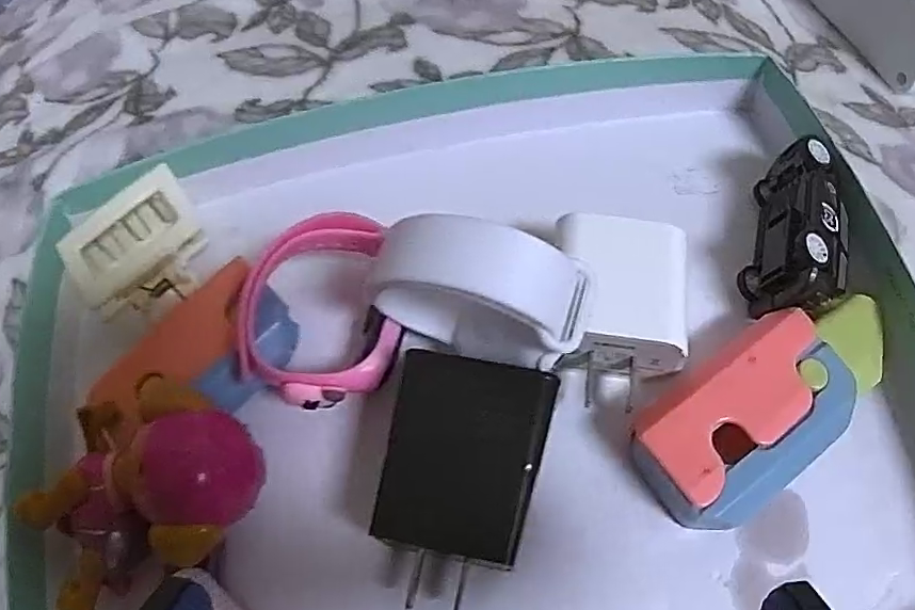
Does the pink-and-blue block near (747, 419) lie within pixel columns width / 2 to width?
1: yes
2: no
1
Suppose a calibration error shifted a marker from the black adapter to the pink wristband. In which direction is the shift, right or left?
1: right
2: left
2
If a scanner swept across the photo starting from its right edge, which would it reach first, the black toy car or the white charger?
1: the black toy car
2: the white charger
1
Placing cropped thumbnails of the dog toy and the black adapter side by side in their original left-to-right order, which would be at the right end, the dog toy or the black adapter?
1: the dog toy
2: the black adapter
2
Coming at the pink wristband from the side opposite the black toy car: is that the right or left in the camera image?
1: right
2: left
2
